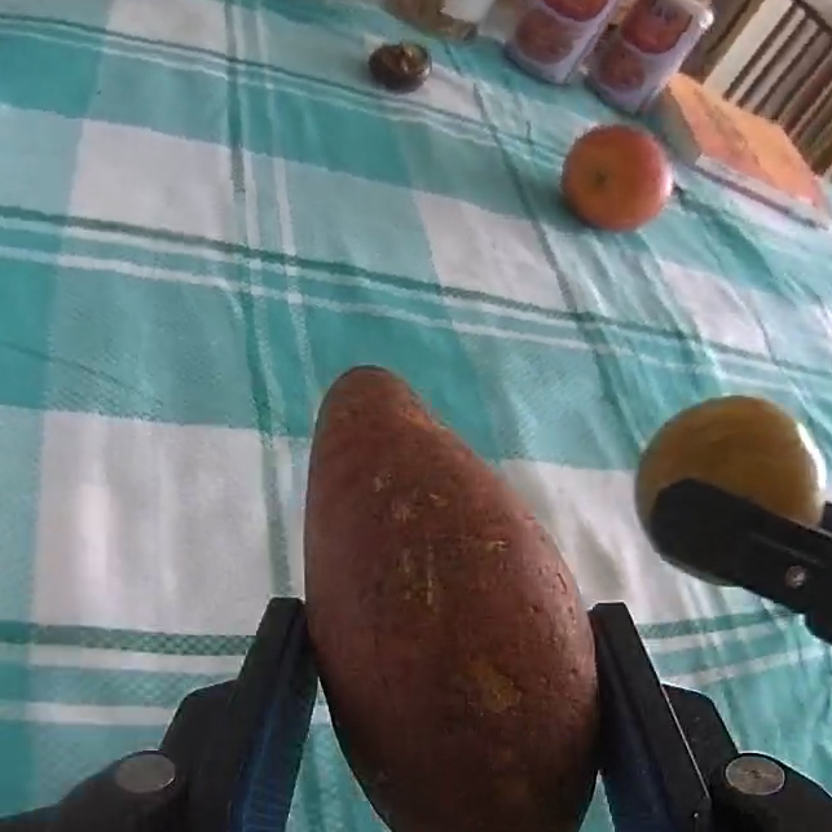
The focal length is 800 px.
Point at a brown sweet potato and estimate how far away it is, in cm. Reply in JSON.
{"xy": [449, 630], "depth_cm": 9.4}
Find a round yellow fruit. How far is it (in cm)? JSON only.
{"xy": [736, 443], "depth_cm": 18.9}
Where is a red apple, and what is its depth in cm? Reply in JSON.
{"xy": [615, 180], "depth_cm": 45.8}
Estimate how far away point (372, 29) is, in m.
0.54
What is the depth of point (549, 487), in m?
0.33
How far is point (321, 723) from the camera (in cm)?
22.3
